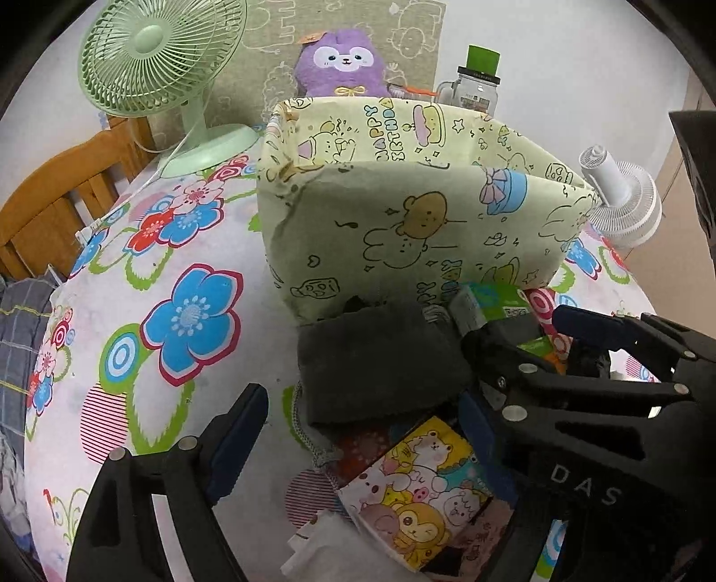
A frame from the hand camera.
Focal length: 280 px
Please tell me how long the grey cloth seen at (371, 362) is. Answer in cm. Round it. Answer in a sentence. From one end to the other, the grey cloth seen at (371, 362) is roughly 8 cm.
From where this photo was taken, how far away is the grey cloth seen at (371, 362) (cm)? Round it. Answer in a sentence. The grey cloth seen at (371, 362) sits 12 cm from the camera.
